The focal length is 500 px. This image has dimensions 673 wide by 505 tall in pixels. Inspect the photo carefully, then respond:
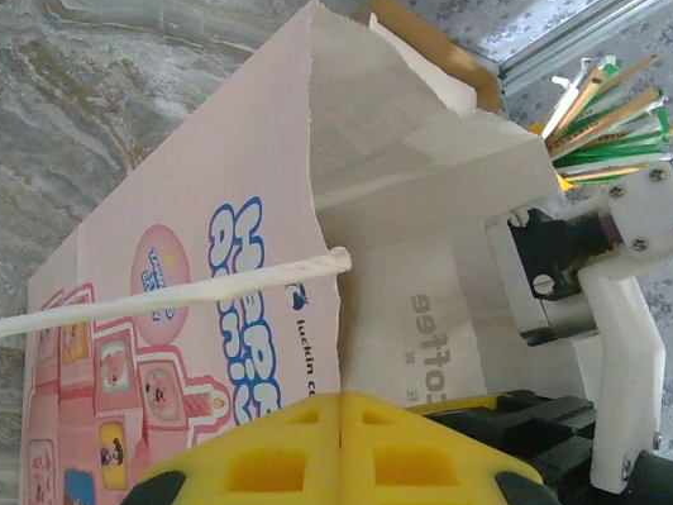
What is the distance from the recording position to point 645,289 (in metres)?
0.68

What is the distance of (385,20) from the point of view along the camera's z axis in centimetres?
58.6

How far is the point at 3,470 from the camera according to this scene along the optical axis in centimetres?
30.0

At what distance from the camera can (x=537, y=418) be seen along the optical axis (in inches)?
5.09

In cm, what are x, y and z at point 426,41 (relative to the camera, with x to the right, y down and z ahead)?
(11.3, -26.4, 61.1)

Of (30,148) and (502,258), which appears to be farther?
(30,148)

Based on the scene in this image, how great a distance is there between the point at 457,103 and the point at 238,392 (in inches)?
23.31

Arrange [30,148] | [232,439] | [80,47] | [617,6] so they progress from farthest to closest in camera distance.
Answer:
[617,6] > [80,47] > [30,148] > [232,439]

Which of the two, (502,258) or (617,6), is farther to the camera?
(617,6)

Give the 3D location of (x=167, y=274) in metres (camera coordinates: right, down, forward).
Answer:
(-0.057, 0.007, 0.166)

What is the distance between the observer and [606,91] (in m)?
0.56

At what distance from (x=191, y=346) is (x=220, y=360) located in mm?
18

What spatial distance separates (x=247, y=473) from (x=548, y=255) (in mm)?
98

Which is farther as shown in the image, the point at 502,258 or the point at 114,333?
the point at 114,333

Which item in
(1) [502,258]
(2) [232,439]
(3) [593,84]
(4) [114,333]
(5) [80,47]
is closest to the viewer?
(2) [232,439]

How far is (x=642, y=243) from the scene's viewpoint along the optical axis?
0.380 feet

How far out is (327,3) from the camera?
23.65 inches

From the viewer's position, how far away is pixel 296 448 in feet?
0.23

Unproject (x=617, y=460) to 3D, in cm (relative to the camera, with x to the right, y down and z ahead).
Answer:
(6.5, 4.8, 11.5)

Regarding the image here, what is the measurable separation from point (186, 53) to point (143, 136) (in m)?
0.10

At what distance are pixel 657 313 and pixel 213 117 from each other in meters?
0.70

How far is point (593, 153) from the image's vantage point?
569 millimetres
